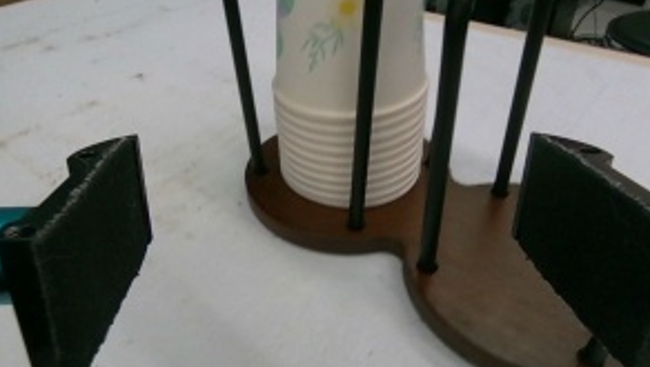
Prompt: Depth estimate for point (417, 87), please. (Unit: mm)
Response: 211 millimeters

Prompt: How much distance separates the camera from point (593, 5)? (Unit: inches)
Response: 92.5 inches

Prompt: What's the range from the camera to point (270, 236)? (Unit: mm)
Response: 231 millimeters

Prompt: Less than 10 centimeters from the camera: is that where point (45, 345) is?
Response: yes

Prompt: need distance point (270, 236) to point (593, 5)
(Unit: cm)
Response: 261.8 centimeters

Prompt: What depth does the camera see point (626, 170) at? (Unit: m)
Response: 0.270 meters

